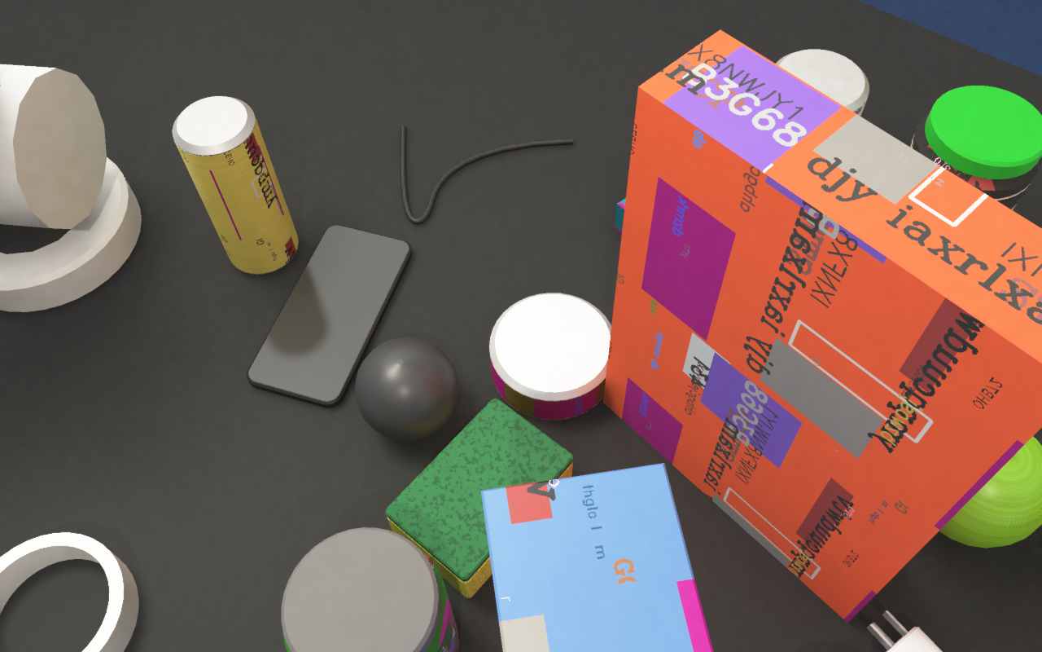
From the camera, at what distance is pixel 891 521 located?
43.8 cm

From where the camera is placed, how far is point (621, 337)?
543 millimetres

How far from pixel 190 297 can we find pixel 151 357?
0.180ft

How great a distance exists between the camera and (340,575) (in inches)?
18.25

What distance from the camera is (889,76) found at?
792mm

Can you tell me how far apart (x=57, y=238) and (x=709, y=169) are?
19.67 inches

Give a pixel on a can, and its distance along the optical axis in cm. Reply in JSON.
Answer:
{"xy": [237, 182], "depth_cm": 60.3}

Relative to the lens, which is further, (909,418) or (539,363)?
(539,363)

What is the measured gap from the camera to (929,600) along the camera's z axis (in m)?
0.545

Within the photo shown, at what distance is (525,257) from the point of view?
0.692 metres

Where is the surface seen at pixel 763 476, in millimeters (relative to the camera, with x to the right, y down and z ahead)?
(135, 84, 510)

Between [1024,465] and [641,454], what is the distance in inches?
8.72

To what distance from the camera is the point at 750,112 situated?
0.378 m

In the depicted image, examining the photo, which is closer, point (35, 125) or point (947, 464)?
point (947, 464)

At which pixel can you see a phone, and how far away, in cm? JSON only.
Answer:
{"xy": [330, 316], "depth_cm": 65.6}

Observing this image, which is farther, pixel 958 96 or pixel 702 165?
pixel 958 96

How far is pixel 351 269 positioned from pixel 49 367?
22.1 cm

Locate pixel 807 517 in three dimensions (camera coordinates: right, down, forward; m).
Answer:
(0.156, 0.105, 0.500)

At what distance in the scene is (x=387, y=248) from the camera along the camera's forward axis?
68.9 centimetres
